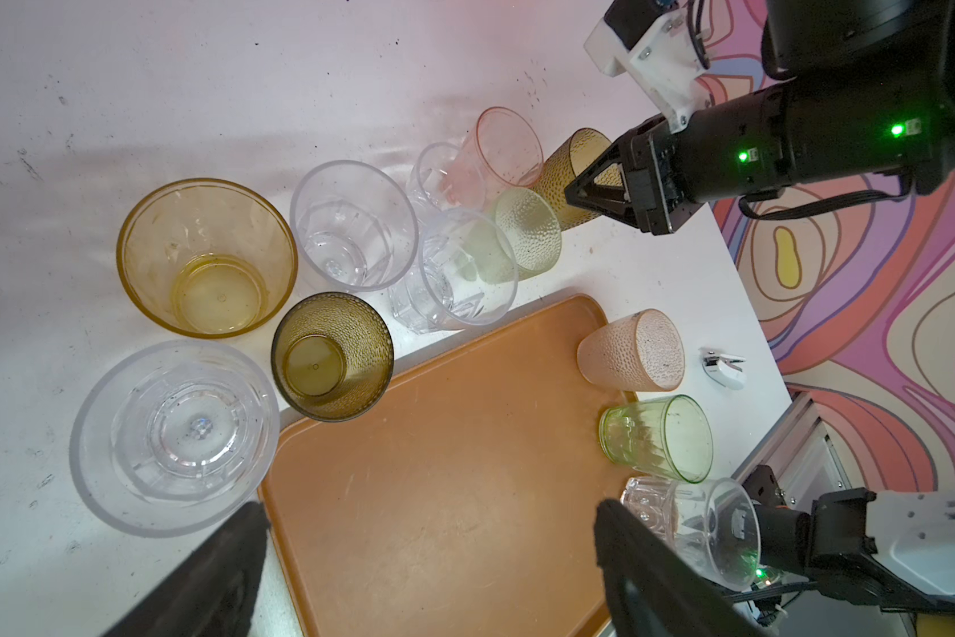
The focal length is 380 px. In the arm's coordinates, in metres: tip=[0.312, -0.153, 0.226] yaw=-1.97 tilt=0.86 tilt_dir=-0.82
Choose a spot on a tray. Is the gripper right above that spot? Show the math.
Tray: at (429, 502)
Where the gripper would land: (298, 467)
Error right in the image ≈ 0.105 m
Error up in the image ≈ -0.028 m
Image right, in the arm's axes = (cos(yaw), sin(yaw)) = (cos(-1.97), sin(-1.97)) = (-0.389, -0.921)
Image up, in the arm's axes = (-sin(yaw), cos(yaw)) = (0.921, -0.389)
Move = error right * image right + error up * image up = 0.105 * (-0.389, -0.921) + (-0.028) * (0.921, -0.389) = (-0.067, -0.086) m
New position = tip + move = (0.312, -0.153) + (-0.067, -0.086) = (0.245, -0.239) m
Length of the move = sqrt((-0.067)^2 + (-0.086)^2) = 0.109 m
Lined up (within 0.02 m)? 0.109 >= 0.02, so no
